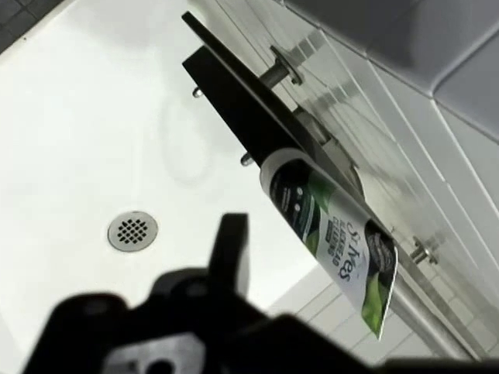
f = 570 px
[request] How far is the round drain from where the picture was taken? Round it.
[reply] 138 cm
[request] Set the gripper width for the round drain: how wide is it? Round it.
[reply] 12 cm
